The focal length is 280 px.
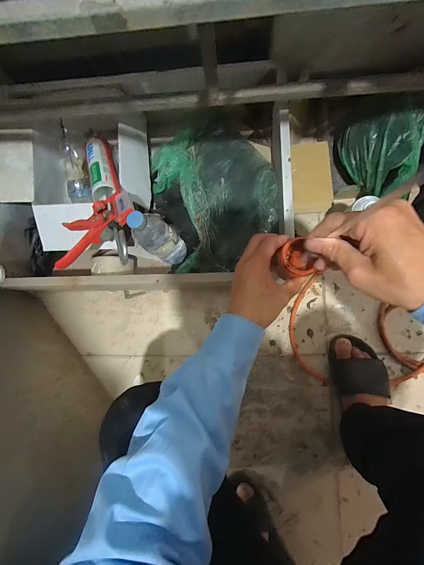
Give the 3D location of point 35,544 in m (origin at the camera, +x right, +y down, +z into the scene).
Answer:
(-0.213, 0.317, 0.337)

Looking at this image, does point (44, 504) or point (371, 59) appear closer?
point (44, 504)

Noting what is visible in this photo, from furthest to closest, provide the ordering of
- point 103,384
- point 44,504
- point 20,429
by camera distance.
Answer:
1. point 103,384
2. point 20,429
3. point 44,504

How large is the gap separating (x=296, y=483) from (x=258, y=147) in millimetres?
778

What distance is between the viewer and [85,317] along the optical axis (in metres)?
0.694

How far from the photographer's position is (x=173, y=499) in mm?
270

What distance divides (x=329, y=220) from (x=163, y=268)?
1.546 ft

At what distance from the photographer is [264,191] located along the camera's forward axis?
0.581 meters

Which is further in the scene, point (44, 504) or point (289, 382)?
point (289, 382)

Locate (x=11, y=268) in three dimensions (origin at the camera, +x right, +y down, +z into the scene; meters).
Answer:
(-0.429, -0.030, 0.589)

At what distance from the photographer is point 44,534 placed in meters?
0.352

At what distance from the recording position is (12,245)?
0.586 metres

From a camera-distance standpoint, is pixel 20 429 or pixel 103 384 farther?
pixel 103 384

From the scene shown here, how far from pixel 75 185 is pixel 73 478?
0.563 m

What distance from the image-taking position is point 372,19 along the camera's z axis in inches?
19.55

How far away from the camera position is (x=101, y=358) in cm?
68.6

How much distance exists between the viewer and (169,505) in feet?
0.880

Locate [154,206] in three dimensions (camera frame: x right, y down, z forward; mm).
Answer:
(-140, -184, 672)

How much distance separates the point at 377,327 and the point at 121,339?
0.601 m

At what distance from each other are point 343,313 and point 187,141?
0.534 metres

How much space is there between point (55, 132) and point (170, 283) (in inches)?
15.78

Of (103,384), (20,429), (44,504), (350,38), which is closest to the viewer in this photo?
(44,504)

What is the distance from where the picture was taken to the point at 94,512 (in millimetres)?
262
